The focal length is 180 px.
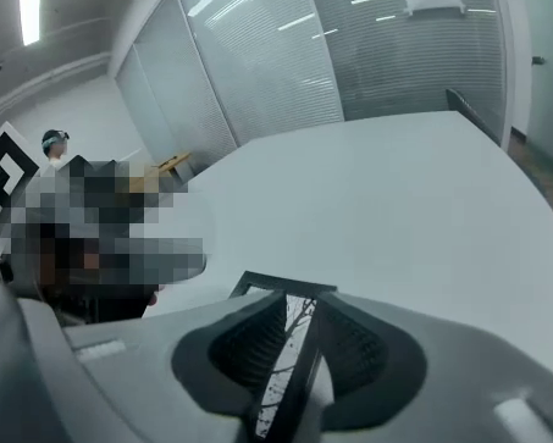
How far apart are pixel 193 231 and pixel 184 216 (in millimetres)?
115

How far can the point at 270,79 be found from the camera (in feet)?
3.965

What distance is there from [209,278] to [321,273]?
0.175 metres

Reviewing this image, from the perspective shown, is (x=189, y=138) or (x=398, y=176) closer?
(x=398, y=176)

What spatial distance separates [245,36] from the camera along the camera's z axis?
3.364 ft

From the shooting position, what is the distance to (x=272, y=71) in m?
1.152

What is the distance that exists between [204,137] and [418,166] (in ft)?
7.426

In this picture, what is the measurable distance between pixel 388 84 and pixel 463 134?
2.842ft

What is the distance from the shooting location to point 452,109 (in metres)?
0.518

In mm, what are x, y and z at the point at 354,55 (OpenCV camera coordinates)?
(463, -1030, 817)

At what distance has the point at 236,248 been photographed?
316 millimetres

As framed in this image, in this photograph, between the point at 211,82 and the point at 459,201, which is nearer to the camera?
the point at 459,201

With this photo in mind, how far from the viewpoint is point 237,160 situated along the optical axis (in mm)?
767

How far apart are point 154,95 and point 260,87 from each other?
1778 millimetres

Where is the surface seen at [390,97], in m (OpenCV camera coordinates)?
(0.713, -0.791, 0.886)

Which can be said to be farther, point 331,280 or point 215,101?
point 215,101

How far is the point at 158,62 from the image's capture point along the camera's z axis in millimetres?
1561

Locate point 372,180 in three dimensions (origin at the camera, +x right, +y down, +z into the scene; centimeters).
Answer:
(18.2, -7.7, 31.4)

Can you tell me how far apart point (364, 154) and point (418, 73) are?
98.5 cm

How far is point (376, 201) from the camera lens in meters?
0.268

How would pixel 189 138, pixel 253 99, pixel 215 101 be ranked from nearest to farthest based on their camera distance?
pixel 253 99 → pixel 215 101 → pixel 189 138

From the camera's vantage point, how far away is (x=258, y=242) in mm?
308

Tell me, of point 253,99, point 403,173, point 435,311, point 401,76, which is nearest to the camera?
point 435,311
